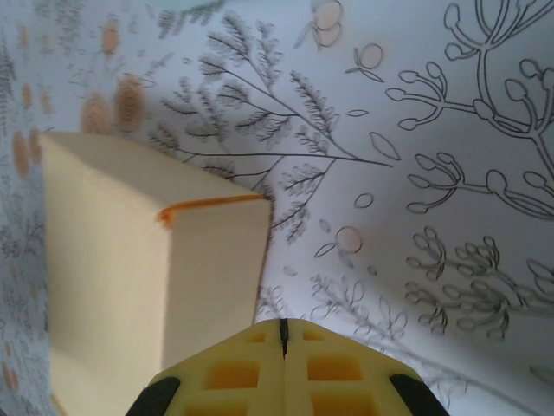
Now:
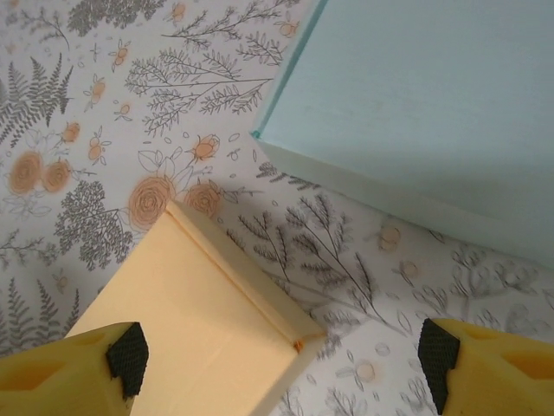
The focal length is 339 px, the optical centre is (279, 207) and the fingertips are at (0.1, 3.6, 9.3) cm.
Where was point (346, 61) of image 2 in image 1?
out of view
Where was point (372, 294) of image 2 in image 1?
[329, 124]
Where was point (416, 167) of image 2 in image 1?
out of view
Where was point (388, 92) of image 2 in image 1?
out of view
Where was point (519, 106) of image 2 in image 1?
out of view
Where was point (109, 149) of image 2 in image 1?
[52, 94]
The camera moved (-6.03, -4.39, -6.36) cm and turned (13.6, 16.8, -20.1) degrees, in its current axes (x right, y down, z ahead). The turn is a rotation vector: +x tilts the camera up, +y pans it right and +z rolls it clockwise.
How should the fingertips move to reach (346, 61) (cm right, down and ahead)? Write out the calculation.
Same point in image 1: out of view, so can't triangulate
Estimated depth ≈ 16.4 cm
Right of the camera = (x - centre x) × depth / focal length = (346 - 279) × 16.4 / 339 = 3.2 cm
Down from the camera = (y - centre y) × depth / focal length = (61 - 207) × 16.4 / 339 = -7.1 cm
From the fingertips = (right, down, depth) - fingertips = (3.2, -7.1, 16.4) - (0.1, 3.6, 9.3) = (3.1, -10.7, 7.1) cm
Between the fingers? no
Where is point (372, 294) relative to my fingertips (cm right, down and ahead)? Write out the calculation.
Same point in image 1: (329, 124)
Lens distortion: small
Without the rotation = (329, 124) rotated by (-13.6, -16.8, 20.1) degrees = (241, 210)
Shift in x = 241 - 372 = -131 px
Pixels from centre = 241 - 279 = -38 px
Depth = (focal length × move right - pixels from centre × move ahead) / shift = (339 × (-6.03) - (-38) × (-6.36)) / (-131) = (-2044.17 - 241.68) / (-131) = -2285.85 / (-131) = 17.4 cm
Right of the camera = (x - centre x) × depth / focal length = (372 - 279) × 17.4 / 339 = 4.8 cm
Down from the camera = (y - centre y) × depth / focal length = (294 - 207) × 17.4 / 339 = 4.5 cm
From the fingertips = (right, down, depth) - fingertips = (4.8, 4.5, 17.4) - (0.1, 3.6, 9.3) = (4.7, 0.9, 8.1) cm
Between the fingers? no
